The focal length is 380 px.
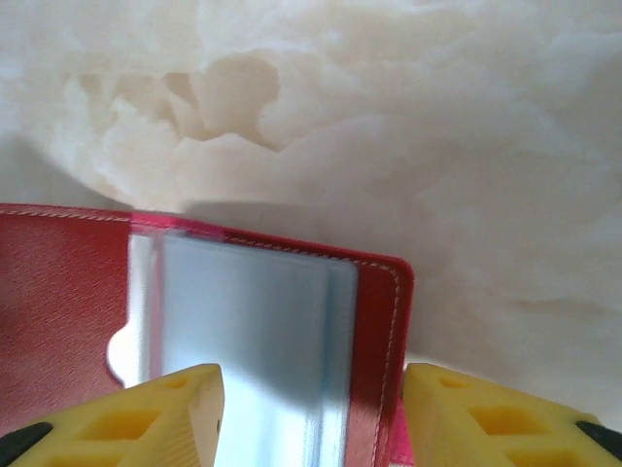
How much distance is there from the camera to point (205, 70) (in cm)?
11.9

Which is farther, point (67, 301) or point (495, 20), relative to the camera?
point (67, 301)

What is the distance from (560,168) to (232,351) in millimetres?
102

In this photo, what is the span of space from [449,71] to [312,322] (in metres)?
0.075

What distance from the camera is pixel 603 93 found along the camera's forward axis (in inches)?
3.54

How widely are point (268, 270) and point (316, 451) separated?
5.3cm

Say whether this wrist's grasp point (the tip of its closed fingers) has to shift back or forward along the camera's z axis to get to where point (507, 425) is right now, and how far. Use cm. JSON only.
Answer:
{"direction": "back", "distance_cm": 2.2}

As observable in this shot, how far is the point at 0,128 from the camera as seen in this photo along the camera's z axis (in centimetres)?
14.9

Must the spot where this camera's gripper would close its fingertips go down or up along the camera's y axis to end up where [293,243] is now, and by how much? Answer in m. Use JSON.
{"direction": "up", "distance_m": 0.033}

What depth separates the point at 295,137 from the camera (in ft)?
0.374

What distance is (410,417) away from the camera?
0.289 ft

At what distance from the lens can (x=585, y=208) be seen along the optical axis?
0.094 meters

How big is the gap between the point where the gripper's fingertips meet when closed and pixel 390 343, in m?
0.023

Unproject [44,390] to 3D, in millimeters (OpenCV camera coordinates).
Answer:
(-99, 57, 141)

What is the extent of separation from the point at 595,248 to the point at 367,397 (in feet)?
0.229

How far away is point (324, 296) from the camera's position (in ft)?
0.331

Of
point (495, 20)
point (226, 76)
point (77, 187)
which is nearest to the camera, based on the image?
point (495, 20)

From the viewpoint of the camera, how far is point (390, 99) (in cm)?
10.4

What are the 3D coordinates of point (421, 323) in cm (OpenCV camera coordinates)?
(3.2, 2.5, 11.1)

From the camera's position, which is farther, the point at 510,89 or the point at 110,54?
the point at 110,54

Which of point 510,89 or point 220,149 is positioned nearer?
point 510,89

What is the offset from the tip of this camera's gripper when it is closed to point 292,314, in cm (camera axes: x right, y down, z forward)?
(-0.6, -1.4, 1.1)

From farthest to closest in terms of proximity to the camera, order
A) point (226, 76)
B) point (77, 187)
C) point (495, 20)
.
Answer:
point (77, 187) → point (226, 76) → point (495, 20)

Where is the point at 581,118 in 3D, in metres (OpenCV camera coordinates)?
(0.066, -0.029, 0.092)

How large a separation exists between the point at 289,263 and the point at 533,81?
0.077 meters

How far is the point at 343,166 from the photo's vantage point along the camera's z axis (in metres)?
0.111

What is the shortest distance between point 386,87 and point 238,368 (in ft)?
0.300
